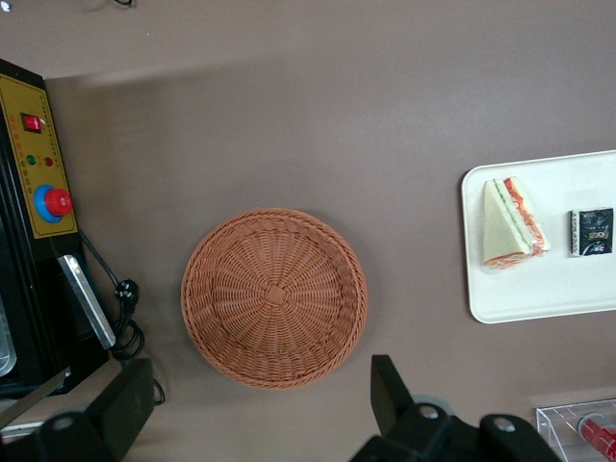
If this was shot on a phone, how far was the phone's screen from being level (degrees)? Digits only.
6
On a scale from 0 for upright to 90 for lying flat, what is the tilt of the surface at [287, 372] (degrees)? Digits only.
42
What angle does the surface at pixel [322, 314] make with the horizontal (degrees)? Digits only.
6
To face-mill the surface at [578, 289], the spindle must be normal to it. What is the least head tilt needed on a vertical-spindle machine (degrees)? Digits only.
0
